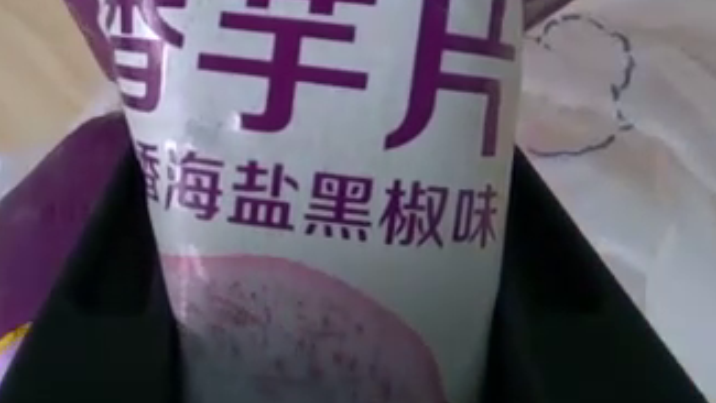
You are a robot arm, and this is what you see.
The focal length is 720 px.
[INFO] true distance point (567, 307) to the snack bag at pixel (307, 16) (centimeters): 4.4
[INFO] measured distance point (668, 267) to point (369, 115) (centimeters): 25.1
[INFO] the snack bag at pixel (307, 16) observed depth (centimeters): 6.9
